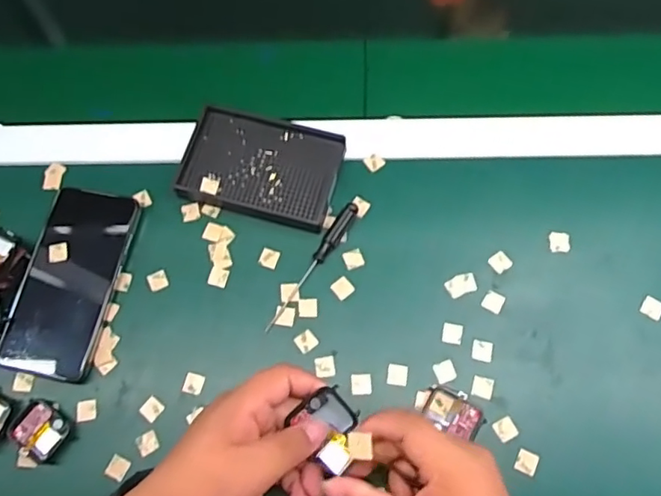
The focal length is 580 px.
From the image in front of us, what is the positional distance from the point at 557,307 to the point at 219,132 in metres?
0.33

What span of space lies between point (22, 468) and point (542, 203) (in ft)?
1.58

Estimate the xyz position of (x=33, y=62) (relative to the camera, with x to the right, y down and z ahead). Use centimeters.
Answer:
(-32.1, -20.0, 62.2)

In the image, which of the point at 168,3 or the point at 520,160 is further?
the point at 168,3

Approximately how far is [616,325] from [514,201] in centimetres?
13.3

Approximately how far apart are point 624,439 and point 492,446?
0.337 feet

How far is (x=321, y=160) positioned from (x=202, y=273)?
145 mm

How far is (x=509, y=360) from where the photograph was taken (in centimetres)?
47.9

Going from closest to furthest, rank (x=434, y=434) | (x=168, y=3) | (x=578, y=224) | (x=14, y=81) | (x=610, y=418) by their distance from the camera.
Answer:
1. (x=434, y=434)
2. (x=610, y=418)
3. (x=578, y=224)
4. (x=14, y=81)
5. (x=168, y=3)

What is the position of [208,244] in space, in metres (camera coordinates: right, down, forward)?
(-0.108, -0.003, 0.515)

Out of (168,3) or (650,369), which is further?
(168,3)

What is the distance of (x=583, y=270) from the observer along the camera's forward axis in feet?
1.65

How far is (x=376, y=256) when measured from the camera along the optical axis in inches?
20.10

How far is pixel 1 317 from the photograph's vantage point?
48.2 cm

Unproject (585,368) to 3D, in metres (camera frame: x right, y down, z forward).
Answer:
(0.205, 0.097, 0.476)

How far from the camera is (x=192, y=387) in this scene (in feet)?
1.57

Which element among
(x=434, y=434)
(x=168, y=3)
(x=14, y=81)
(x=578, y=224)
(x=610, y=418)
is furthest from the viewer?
(x=168, y=3)

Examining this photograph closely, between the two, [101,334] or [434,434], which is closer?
[434,434]

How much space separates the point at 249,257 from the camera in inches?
20.19

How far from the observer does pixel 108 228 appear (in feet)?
1.69

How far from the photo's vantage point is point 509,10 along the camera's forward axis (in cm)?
158.1

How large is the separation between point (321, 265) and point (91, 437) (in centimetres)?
23.1

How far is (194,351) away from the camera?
0.49 m
